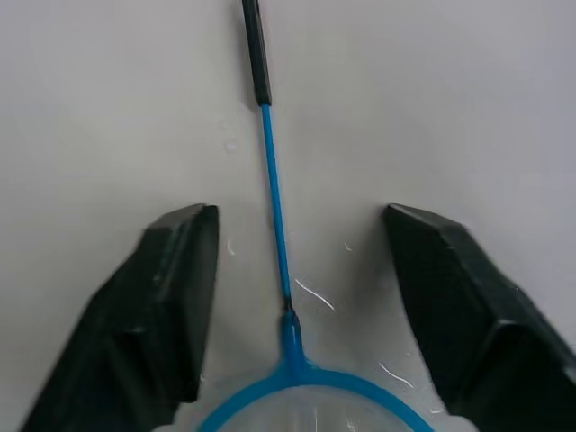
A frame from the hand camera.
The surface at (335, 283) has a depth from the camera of 9.9 cm.
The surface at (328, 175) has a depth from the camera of 10.0 cm.
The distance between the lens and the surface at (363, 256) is 9.9 cm.
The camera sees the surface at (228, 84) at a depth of 9.9 cm.
